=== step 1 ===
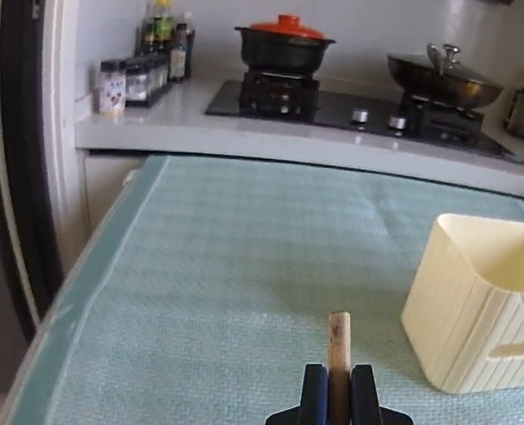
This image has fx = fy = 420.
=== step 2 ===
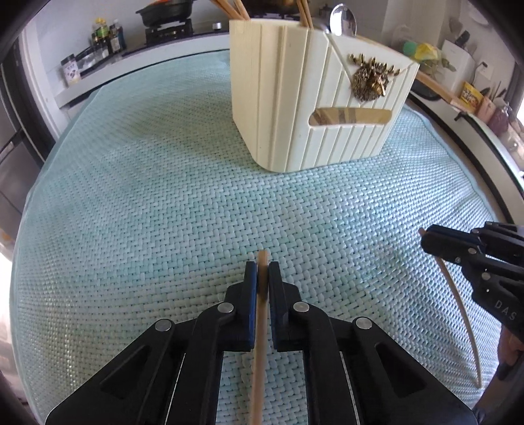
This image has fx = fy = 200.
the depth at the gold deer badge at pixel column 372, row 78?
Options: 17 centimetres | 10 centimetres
10 centimetres
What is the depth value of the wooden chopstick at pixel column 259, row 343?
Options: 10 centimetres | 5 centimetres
10 centimetres
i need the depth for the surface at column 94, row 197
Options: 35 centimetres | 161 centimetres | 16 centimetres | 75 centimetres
16 centimetres
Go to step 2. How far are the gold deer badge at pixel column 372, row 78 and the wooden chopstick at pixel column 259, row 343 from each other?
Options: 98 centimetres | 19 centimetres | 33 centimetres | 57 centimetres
19 centimetres
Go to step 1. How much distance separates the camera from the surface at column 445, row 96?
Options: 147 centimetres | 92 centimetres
92 centimetres
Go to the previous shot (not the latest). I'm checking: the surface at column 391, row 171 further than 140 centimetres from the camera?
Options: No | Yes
No
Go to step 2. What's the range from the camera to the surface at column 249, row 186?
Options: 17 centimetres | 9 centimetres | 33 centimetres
17 centimetres
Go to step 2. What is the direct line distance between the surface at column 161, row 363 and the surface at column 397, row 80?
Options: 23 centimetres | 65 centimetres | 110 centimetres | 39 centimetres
23 centimetres
